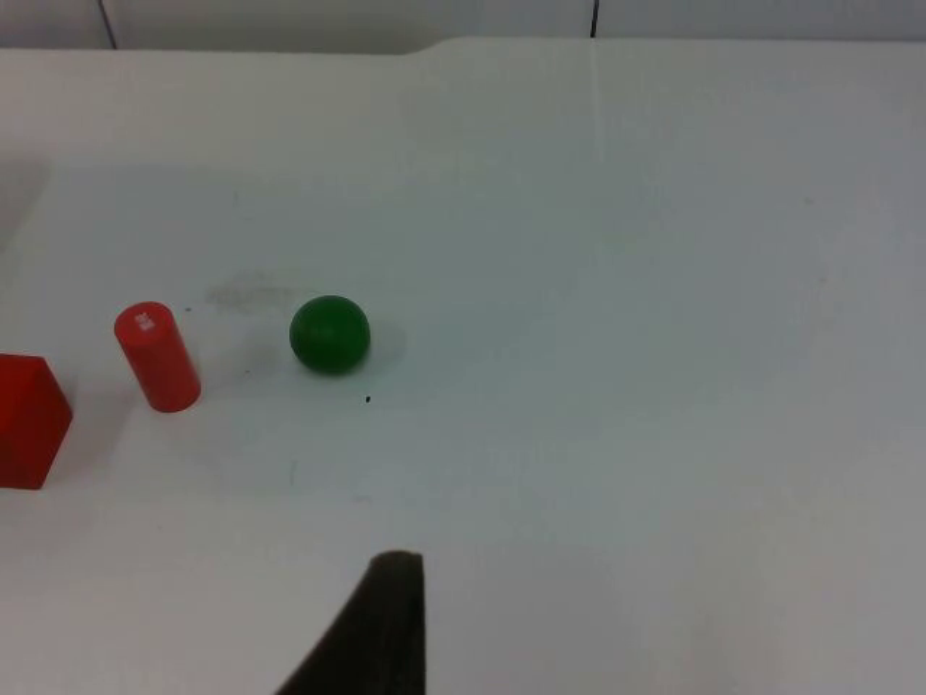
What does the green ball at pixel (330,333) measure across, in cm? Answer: 4.3 centimeters.
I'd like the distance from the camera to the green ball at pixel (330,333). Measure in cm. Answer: 47.4 centimeters.
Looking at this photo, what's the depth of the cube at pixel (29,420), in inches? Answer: 17.0 inches.
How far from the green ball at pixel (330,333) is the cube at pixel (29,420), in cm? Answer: 15.2 centimeters.
